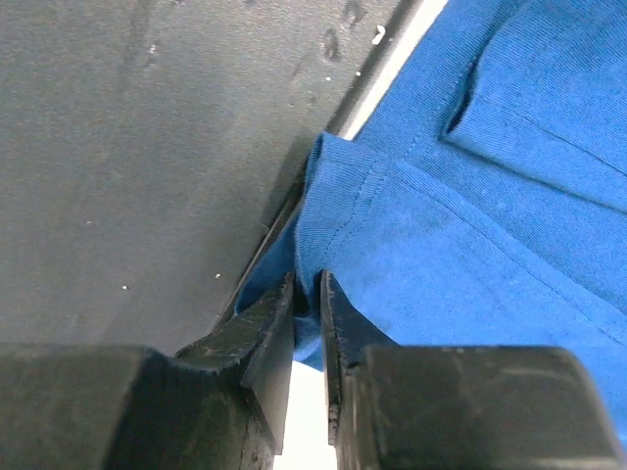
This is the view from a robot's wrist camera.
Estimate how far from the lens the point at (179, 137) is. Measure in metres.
Around 0.131 metres.
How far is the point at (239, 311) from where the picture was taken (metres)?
Around 0.148 metres.
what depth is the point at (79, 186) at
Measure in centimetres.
Around 13.2 centimetres.
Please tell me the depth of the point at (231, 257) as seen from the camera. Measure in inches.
Around 5.9 inches.
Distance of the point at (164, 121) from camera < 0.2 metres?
Yes.
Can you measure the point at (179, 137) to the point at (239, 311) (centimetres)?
Around 6.7 centimetres.
